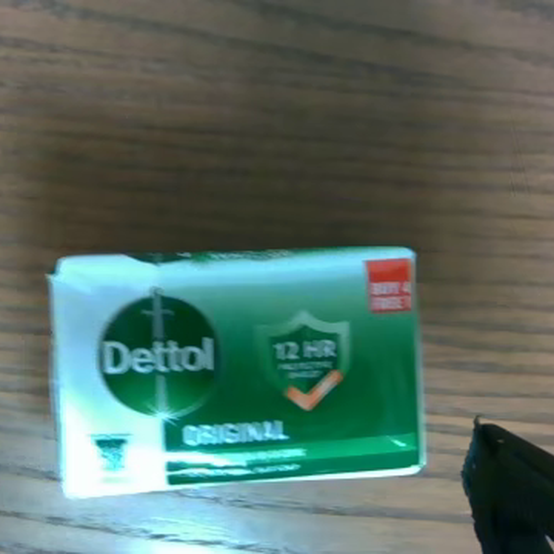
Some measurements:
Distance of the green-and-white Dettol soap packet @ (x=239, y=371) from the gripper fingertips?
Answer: 0.9 inches
